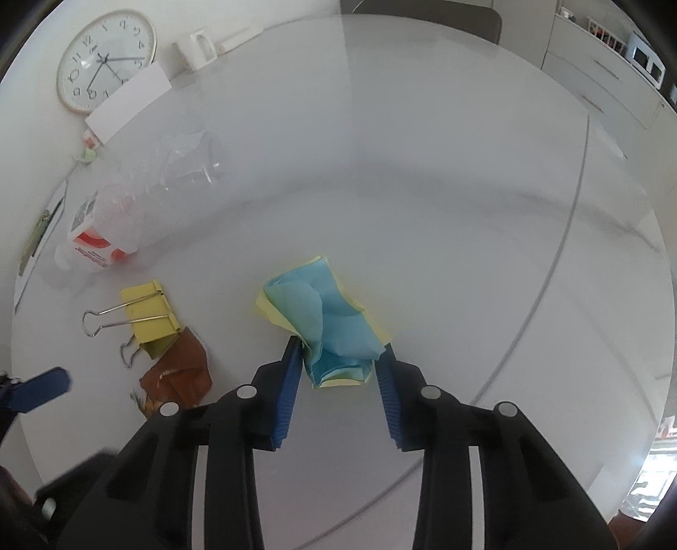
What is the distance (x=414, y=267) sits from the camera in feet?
0.469

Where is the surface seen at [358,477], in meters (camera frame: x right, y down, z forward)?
(0.010, 0.101, 0.104)

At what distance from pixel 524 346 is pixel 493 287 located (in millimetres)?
40

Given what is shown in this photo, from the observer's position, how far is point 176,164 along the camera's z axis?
8.34 inches

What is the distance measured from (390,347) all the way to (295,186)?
12.9 cm

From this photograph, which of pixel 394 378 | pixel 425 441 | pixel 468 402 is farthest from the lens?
pixel 468 402

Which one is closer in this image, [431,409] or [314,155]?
[431,409]

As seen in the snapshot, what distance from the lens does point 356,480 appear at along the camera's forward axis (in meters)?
0.103

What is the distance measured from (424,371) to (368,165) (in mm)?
143

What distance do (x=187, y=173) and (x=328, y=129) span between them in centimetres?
13.9

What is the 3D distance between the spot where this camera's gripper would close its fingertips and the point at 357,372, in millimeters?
23

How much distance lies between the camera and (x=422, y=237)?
0.490 feet

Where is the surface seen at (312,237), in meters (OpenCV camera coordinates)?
(-0.017, -0.026, 0.157)

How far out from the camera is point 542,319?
121mm

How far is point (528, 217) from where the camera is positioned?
5.80 inches

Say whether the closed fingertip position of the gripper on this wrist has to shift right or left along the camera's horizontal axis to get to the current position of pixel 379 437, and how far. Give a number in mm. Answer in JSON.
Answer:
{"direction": "right", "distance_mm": 19}

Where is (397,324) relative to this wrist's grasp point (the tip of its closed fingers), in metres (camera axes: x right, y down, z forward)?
(0.029, -0.013, 0.003)

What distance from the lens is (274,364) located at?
0.303 feet

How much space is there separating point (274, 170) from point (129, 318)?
15.1cm

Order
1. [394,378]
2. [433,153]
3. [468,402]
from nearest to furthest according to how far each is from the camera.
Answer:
[394,378] < [468,402] < [433,153]

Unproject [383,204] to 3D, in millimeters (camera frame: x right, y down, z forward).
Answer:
(28, -49, 161)

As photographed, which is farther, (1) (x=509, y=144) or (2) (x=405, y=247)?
(1) (x=509, y=144)

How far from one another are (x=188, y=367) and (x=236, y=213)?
0.110 m

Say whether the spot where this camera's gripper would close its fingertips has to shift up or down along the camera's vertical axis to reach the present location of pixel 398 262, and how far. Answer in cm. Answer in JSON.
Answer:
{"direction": "up", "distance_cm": 4.6}

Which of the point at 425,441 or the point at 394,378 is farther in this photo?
the point at 394,378

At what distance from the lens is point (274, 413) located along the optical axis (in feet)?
0.226

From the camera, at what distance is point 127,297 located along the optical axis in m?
0.132
